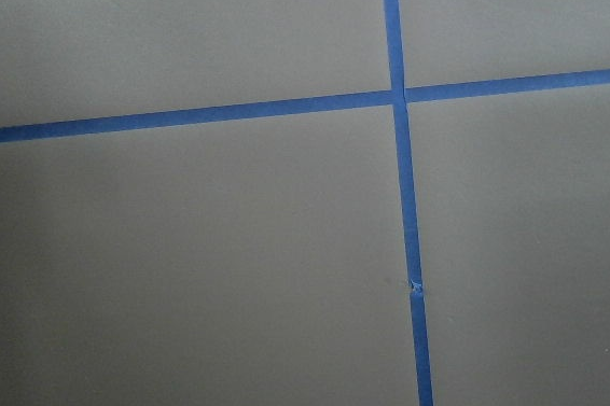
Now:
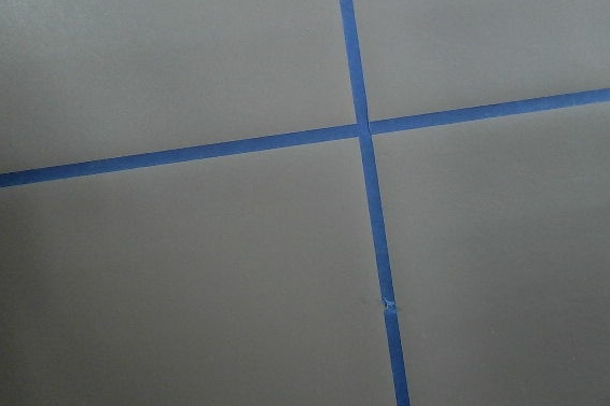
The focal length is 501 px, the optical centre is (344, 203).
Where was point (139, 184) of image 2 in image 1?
[151, 146]
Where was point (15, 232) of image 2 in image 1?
[15, 191]
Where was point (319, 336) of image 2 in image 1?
[340, 317]
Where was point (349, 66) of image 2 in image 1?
[386, 25]
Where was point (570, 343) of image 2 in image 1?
[604, 334]
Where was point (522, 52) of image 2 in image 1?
[575, 19]
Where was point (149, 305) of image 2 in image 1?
[159, 276]
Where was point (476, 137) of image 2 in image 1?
[520, 111]
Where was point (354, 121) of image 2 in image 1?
[388, 87]
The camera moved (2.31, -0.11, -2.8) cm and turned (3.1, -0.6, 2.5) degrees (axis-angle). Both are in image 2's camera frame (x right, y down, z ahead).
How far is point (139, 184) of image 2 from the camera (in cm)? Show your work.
Match in image 1: (151, 146)
Lens distortion: small
Corrected for the turn = (151, 146) rotated by (-3.1, 0.6, -2.5) degrees = (156, 182)
Shift in x = 156 − 139 = 17 px
Pixels from centre = 156 − 344 = -188 px
Depth = (focal length × move right − pixels from centre × move ahead) ÷ shift = (501 × 2.31 − (-188) × (-2.8)) ÷ 17 = (1157.31 − 526.4) ÷ 17 = 630.91 ÷ 17 = 37.1 cm
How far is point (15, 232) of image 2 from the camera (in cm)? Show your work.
Match in image 1: (15, 191)
Lens distortion: small
Corrected for the turn = (15, 191) rotated by (-3.1, 0.6, -2.5) degrees = (23, 232)
Shift in x = 23 − 15 = 8 px, too small to triangulate
Depth ≈ 37.1 cm
